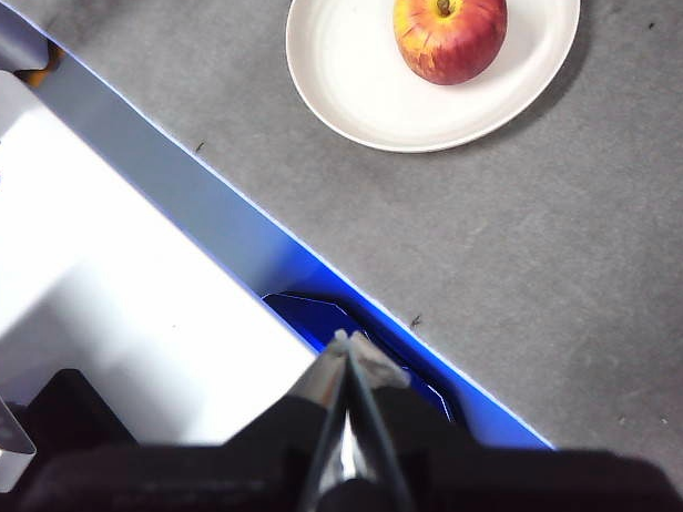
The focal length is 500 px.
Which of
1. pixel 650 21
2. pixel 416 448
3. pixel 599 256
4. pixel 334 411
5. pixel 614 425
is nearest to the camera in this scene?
pixel 416 448

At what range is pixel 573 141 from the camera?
0.320 meters

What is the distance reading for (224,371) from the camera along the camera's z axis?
13.77 inches

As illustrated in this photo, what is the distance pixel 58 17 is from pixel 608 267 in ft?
1.680

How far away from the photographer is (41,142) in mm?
440

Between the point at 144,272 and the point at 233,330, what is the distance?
0.088 m

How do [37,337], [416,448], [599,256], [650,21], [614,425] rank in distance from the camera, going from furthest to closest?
[37,337] → [650,21] → [599,256] → [614,425] → [416,448]

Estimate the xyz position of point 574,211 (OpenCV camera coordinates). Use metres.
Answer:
(0.145, -0.028, 0.310)

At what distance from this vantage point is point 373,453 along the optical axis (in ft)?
0.303

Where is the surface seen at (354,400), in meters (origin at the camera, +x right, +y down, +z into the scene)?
(0.003, 0.032, 0.111)

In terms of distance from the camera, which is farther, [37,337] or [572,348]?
[37,337]

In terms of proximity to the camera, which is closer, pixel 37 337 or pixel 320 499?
pixel 320 499

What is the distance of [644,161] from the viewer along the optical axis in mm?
305

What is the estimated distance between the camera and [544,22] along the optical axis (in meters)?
0.336

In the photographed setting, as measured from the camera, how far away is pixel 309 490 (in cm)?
7.6

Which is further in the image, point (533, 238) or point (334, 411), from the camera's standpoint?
point (533, 238)

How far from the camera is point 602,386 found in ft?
0.935

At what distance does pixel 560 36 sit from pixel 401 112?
111 mm

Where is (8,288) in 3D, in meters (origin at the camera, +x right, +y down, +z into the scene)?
(-0.271, 0.027, 0.414)

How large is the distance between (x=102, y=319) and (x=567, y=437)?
32.9 centimetres

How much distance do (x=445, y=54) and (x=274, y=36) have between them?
0.161 metres

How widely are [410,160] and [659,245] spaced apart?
16.1cm

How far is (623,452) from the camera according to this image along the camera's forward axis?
27.5 cm
